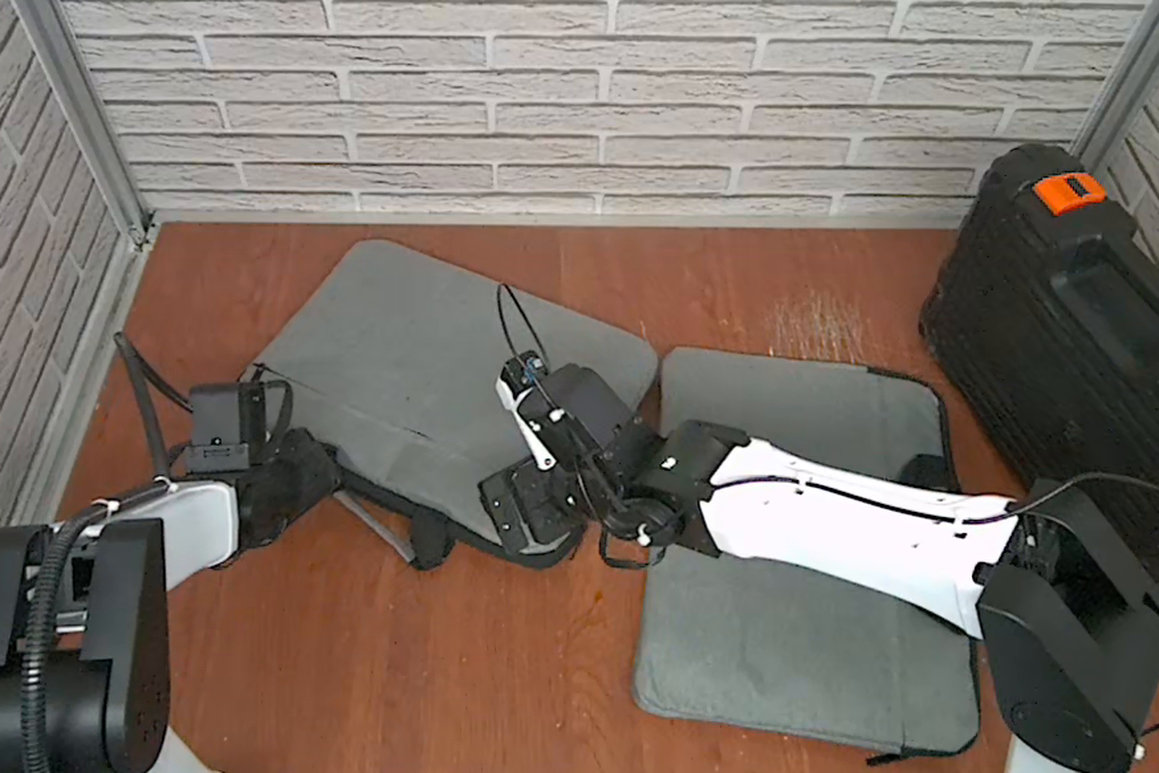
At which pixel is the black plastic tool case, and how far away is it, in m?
(1058, 333), 0.877 m
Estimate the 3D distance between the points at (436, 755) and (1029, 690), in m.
0.523
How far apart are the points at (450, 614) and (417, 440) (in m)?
0.175
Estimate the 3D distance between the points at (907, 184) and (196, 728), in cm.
101.6
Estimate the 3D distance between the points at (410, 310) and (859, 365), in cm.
51.3
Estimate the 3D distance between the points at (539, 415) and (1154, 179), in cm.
82.4
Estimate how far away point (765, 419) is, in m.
1.014
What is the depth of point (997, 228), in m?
0.924
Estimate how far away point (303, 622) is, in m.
0.906
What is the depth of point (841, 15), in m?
1.051
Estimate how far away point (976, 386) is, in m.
1.017
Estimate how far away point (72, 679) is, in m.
0.470
